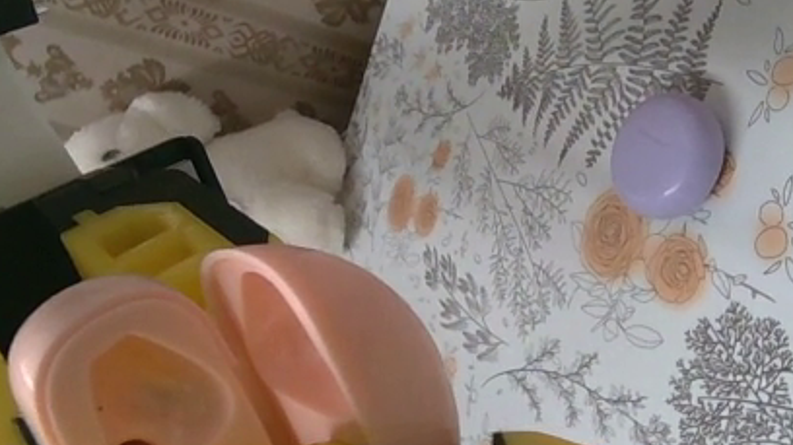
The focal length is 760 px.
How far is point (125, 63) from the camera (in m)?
0.629
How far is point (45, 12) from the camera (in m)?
0.595
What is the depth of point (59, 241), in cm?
13.7
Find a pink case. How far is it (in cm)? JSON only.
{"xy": [150, 397], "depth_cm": 8.5}
